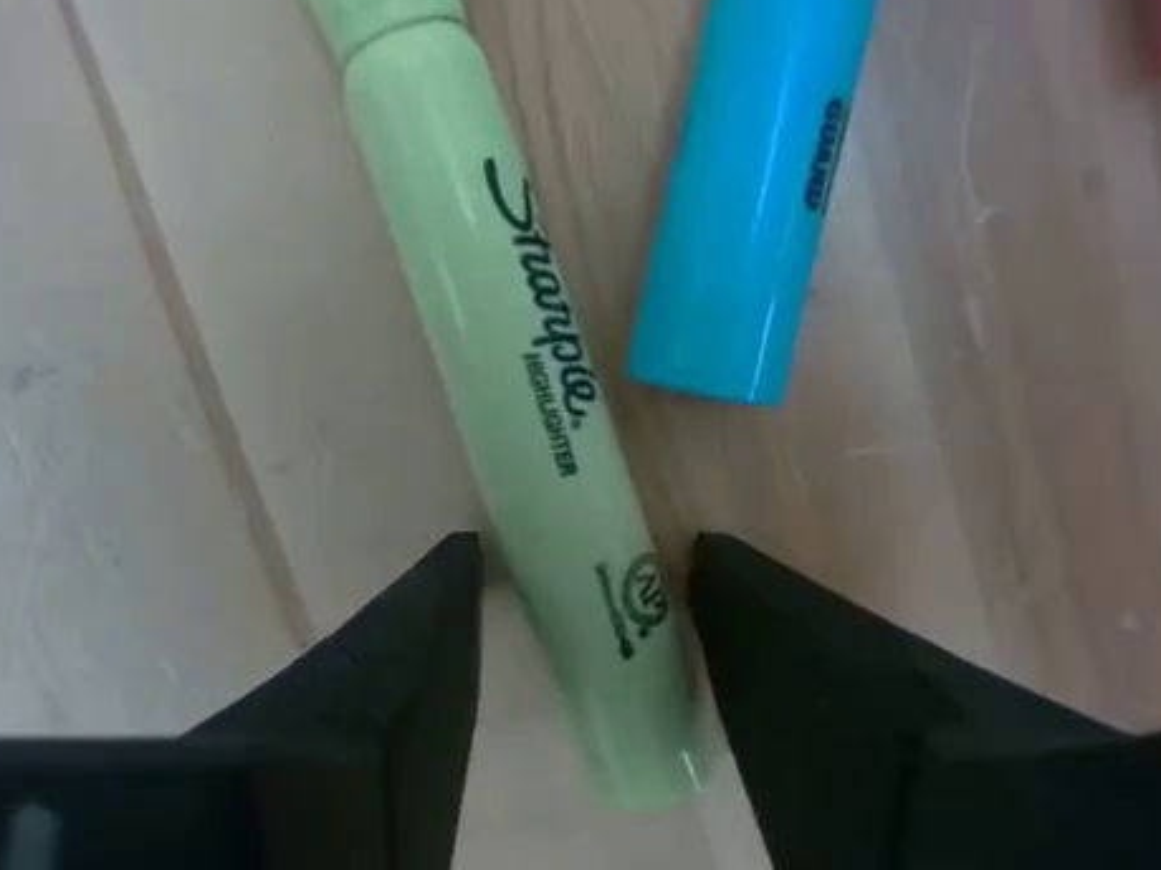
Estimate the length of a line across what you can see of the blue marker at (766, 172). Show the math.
Real size ~ 1.5 cm
Opposite edges: (680, 152), (830, 187)
Size in the image = sqrt((830 - 680)**2 + (187 - 152)**2) = 154 px
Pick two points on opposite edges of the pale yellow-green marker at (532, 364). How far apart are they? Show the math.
Real size ~ 1.5 cm
Opposite edges: (449, 393), (586, 346)
Size in the image = sqrt((586 - 449)**2 + (393 - 346)**2) = 145 px
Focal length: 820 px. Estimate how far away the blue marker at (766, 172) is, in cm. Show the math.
Distance from the camera = focal length * real size / size in the image = 820 * 1.5 / 154 = 8.0 cm
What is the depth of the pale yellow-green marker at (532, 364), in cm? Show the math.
Distance from the camera = focal length * real size / size in the image = 820 * 1.5 / 145 = 8.5 cm
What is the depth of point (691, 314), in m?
0.084
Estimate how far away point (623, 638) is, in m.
0.088
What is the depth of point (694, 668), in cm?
10.0
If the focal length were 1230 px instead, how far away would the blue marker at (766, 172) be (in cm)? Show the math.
Distance from the camera = focal length * real size / size in the image = 1230 * 1.5 / 154 = 12.0 cm
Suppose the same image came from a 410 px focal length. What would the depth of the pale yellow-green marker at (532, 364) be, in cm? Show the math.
Distance from the camera = focal length * real size / size in the image = 410 * 1.5 / 145 = 4.2 cm
